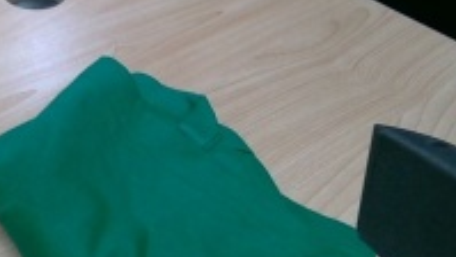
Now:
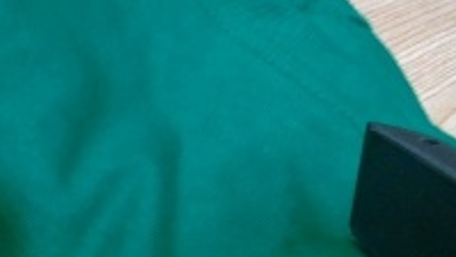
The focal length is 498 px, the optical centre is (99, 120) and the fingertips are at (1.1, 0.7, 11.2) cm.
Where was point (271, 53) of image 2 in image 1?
[192, 179]
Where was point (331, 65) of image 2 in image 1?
[225, 181]
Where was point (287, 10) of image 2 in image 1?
[200, 152]
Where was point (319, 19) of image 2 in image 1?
[218, 155]
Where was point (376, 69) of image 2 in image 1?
[254, 179]
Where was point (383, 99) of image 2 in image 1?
[255, 195]
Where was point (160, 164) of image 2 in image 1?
[137, 243]
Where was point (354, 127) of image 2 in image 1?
[237, 212]
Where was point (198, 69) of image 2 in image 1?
[153, 193]
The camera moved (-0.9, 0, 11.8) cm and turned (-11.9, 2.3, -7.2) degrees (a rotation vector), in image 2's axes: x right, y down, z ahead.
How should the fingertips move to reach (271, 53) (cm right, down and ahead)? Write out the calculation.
In image 1: (192, 179)
Lens distortion: small
With the camera's turn undone = (192, 179) rotated by (11.9, -2.3, 7.2) degrees = (169, 85)
Shift in x = 169 − 271 = -102 px
Pixels from centre = 169 − 99 = 70 px
Depth = (focal length × move right − pixels from centre × move ahead) ÷ shift = (498 × (-0.9) − 70 × 11.8) ÷ (-102) = (-448.2 − 826) ÷ (-102) = -1274.2 ÷ (-102) = 12.5 cm
Right of the camera = (x − centre x) × depth ÷ focal length = (271 − 99) × 12.5 ÷ 498 = 4.3 cm
Down from the camera = (y − centre y) × depth ÷ focal length = (53 − 120) × 12.5 ÷ 498 = -1.7 cm
From the fingertips = (right, down, depth) − fingertips = (4.3, -1.7, 12.5) − (1.1, 0.7, 11.2) = (3.2, -2.4, 1.3) cm
Between the fingers? no
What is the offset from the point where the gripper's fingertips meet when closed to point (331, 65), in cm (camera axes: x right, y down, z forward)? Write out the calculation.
In image 1: (225, 181)
Lens distortion: small
With the camera's turn undone = (225, 181) rotated by (11.9, -2.3, 7.2) degrees = (201, 91)
Shift in x = 201 − 331 = -130 px
Pixels from centre = 201 − 99 = 102 px
Depth = (focal length × move right − pixels from centre × move ahead) ÷ shift = (498 × (-0.9) − 102 × 11.8) ÷ (-130) = (-448.2 − 1203.6) ÷ (-130) = -1651.8 ÷ (-130) = 12.7 cm
Right of the camera = (x − centre x) × depth ÷ focal length = (331 − 99) × 12.7 ÷ 498 = 5.9 cm
Down from the camera = (y − centre y) × depth ÷ focal length = (65 − 120) × 12.7 ÷ 498 = -1.4 cm
From the fingertips = (right, down, depth) − fingertips = (5.9, -1.4, 12.7) − (1.1, 0.7, 11.2) = (4.8, -2.1, 1.5) cm
Between the fingers? no
